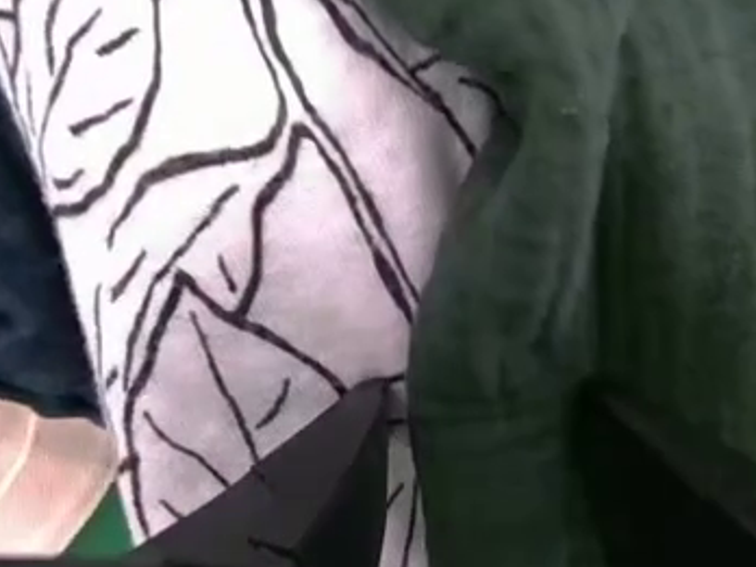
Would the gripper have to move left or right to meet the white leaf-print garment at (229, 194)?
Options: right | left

left

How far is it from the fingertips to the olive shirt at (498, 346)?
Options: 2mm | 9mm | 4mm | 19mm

19mm

